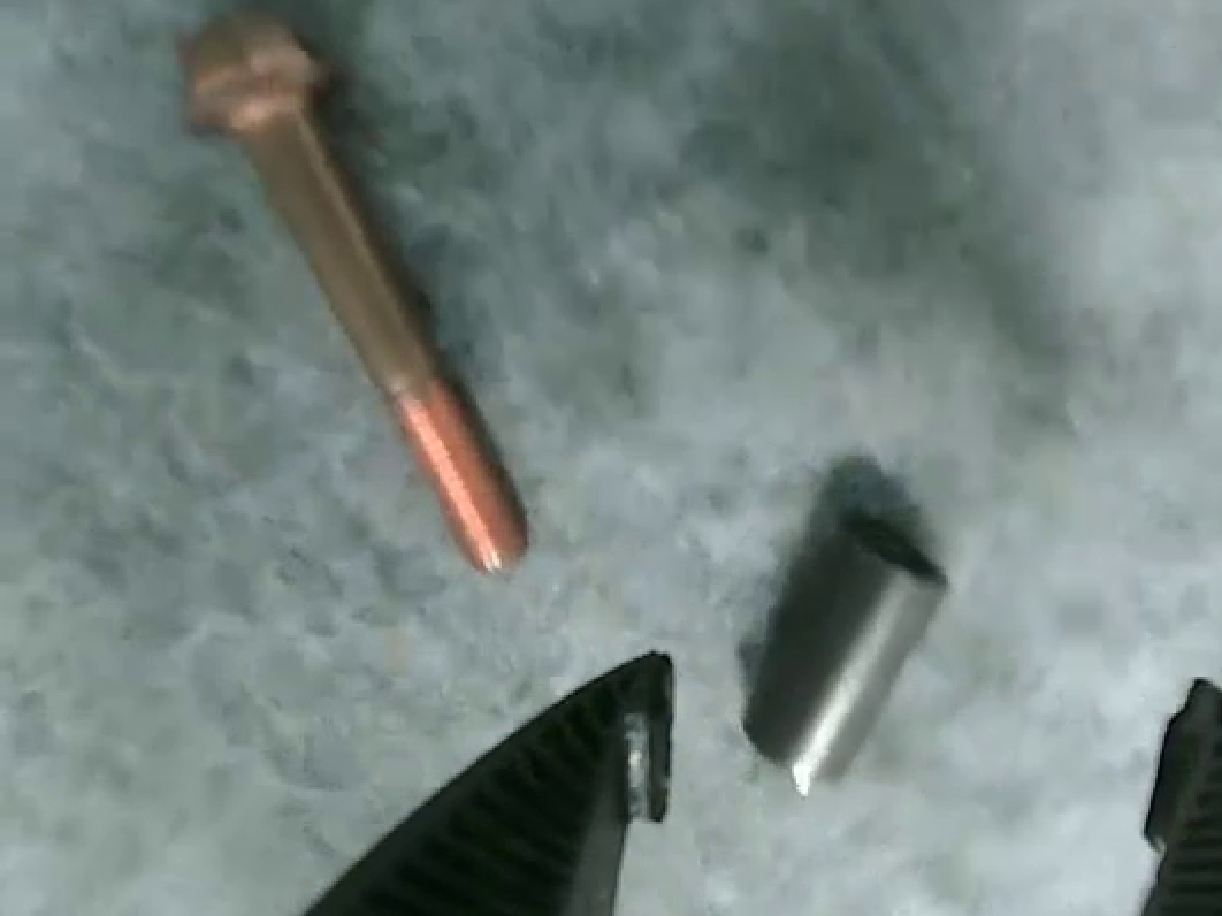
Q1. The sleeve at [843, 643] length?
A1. Best guess, 38mm.

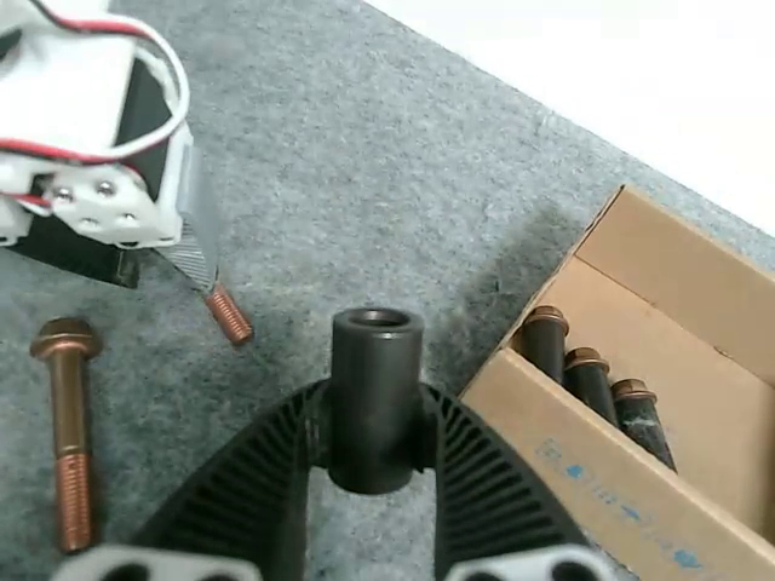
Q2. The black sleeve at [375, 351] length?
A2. Best guess, 40mm.

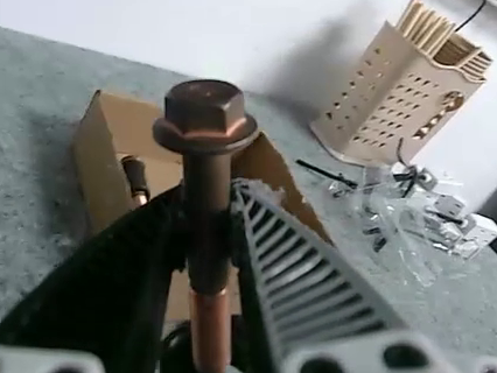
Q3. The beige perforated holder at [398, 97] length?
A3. Best guess, 193mm.

